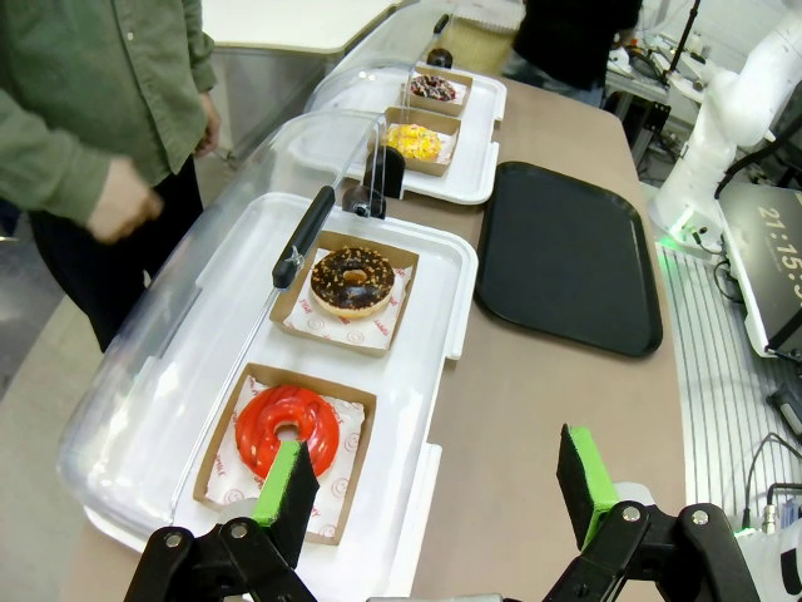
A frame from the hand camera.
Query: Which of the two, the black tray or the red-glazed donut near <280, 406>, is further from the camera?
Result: The black tray.
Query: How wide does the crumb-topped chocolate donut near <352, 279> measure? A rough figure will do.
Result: 9cm.
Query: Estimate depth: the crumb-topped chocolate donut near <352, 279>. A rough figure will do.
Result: 50cm.
